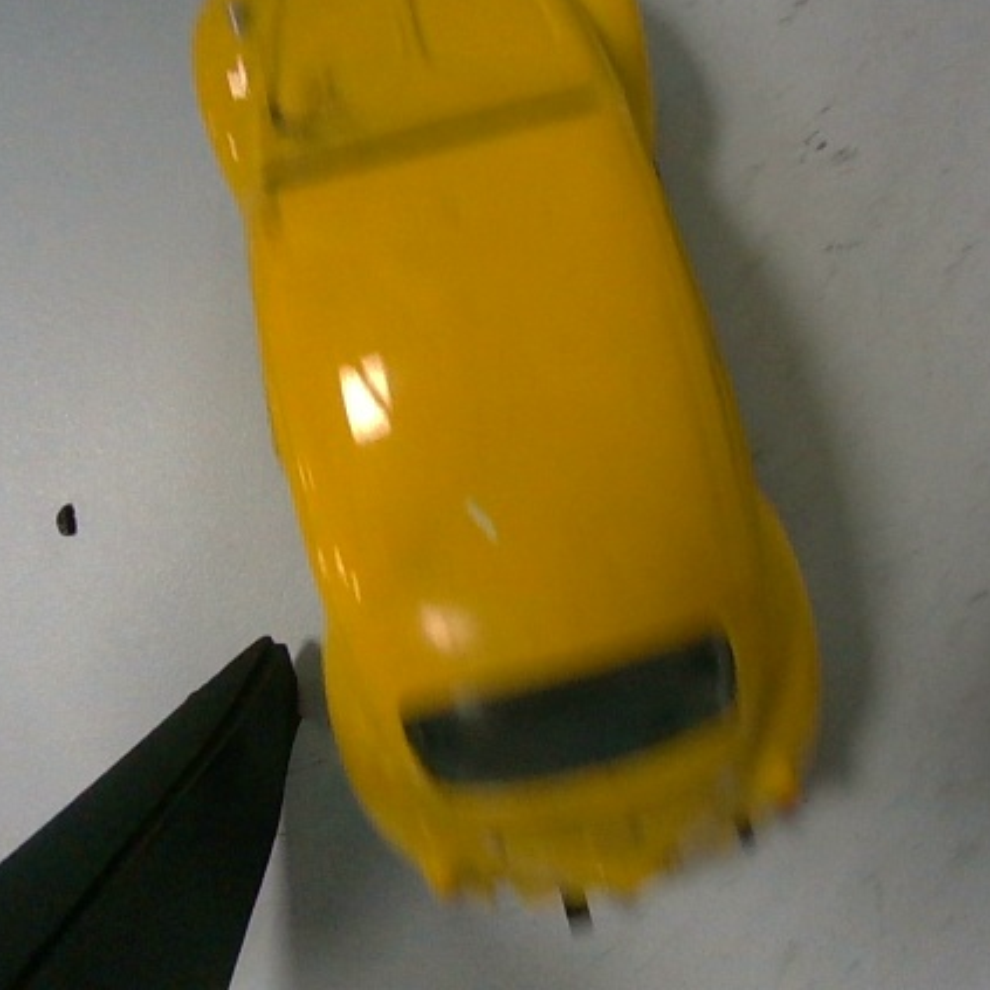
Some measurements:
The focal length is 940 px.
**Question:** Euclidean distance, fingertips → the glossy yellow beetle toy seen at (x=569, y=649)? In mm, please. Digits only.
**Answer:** 26

